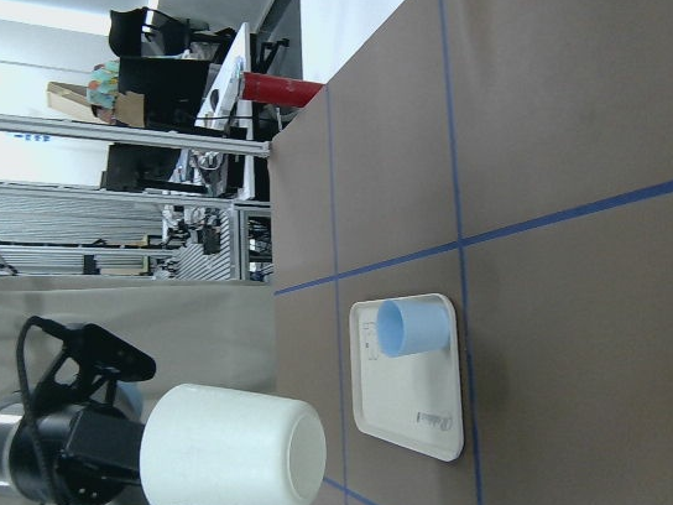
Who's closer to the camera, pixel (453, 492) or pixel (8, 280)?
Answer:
pixel (453, 492)
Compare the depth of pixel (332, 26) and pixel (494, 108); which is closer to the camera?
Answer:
pixel (494, 108)
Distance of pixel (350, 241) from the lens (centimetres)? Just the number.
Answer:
105.9
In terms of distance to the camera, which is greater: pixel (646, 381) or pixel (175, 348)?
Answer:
pixel (175, 348)
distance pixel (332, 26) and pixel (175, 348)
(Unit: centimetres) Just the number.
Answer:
114.4
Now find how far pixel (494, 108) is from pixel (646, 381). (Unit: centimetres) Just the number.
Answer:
35.5
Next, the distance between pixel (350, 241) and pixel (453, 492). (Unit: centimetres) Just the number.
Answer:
47.1
